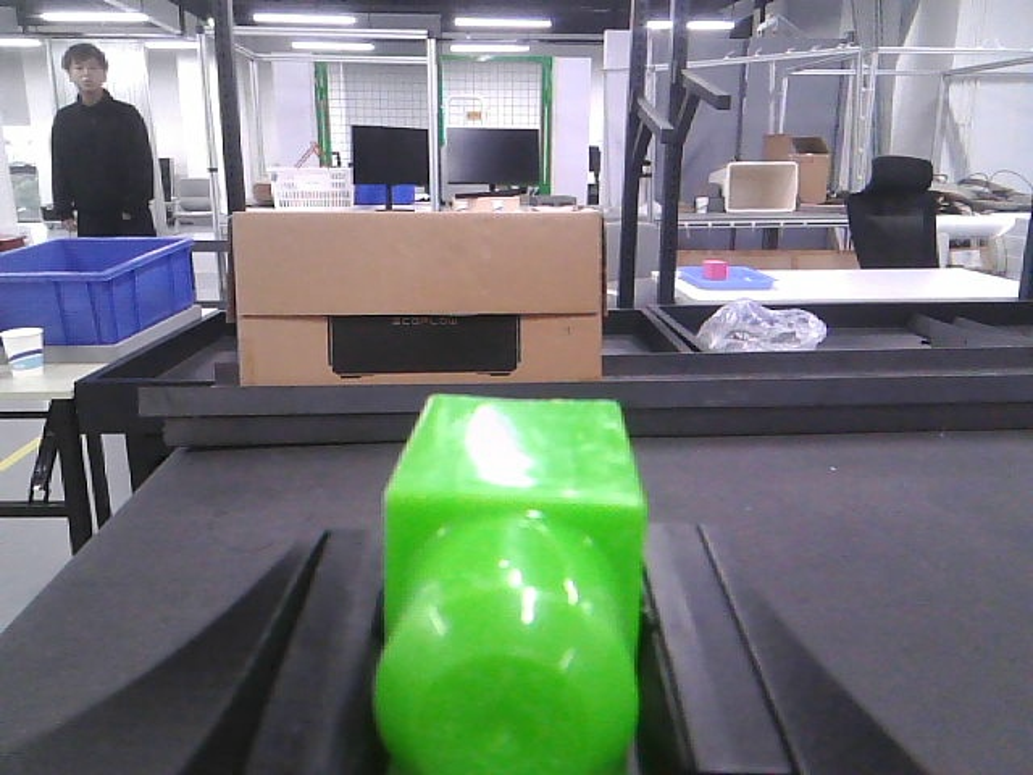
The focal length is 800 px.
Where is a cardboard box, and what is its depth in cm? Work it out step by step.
Pixel: (417, 294)
Edges: (236, 297), (604, 297)
Size in the image = 604 − 236 = 368 px
Physical size ≈ 44.9 cm
Distance from the camera = focal length × physical size / size in the image = 800 × 44.9 / 368 = 97.6 cm
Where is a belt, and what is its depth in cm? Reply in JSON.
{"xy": [870, 551], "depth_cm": 73.5}
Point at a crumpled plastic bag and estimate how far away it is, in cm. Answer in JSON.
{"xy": [757, 325], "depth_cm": 176.1}
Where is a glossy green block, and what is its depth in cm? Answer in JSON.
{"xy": [512, 475], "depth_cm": 9.7}
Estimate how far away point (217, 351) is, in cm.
164.9
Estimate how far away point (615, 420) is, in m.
0.111
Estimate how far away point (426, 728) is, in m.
0.080
